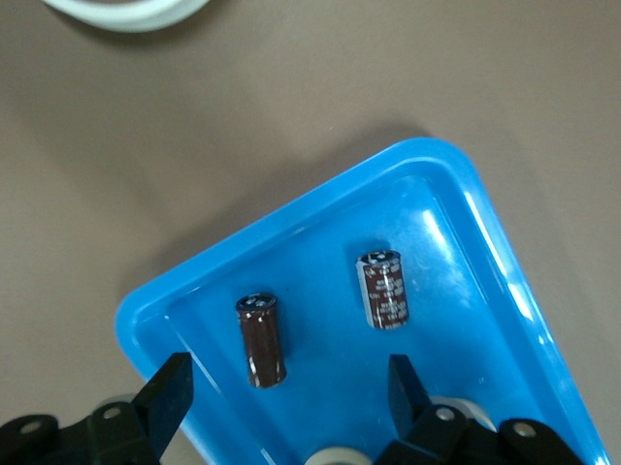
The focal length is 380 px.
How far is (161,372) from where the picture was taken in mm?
133

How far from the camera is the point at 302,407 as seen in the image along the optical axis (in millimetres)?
302

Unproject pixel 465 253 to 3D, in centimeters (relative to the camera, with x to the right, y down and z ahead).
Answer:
(10.5, 1.2, 26.0)

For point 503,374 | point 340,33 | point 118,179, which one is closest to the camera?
point 340,33

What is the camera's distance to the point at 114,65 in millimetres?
242

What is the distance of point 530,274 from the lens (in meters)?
0.27

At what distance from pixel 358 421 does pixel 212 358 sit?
128 mm

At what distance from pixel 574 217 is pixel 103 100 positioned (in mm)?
327

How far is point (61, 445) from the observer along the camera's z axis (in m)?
0.10

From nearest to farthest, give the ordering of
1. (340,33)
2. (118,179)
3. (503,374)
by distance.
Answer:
(340,33)
(118,179)
(503,374)

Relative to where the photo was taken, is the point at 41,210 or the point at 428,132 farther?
the point at 41,210

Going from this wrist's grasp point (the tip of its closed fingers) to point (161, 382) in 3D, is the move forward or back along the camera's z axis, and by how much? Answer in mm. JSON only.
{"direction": "back", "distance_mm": 37}

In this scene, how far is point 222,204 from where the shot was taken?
26.3 cm

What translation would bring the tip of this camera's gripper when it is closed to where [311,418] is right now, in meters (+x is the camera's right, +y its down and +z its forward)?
(0.009, 0.085, 0.140)

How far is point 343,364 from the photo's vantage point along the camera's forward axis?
29.0 cm

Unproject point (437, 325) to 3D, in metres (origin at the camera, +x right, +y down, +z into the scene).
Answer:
(0.091, 0.066, 0.277)

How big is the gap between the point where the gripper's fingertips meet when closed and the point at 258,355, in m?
0.10

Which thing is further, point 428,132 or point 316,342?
point 316,342

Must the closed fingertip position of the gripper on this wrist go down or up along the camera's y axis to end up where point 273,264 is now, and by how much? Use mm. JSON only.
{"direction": "up", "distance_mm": 42}

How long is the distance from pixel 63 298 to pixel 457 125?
1.032ft

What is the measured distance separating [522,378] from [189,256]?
0.874 ft

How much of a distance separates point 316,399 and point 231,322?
93 millimetres

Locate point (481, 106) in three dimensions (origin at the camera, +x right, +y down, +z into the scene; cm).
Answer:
(10.7, -8.3, 23.8)

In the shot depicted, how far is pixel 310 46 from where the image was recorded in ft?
0.77

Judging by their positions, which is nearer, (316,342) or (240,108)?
(240,108)

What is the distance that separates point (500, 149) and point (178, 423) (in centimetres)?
23.9

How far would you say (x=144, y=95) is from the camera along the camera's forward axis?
24.6 cm
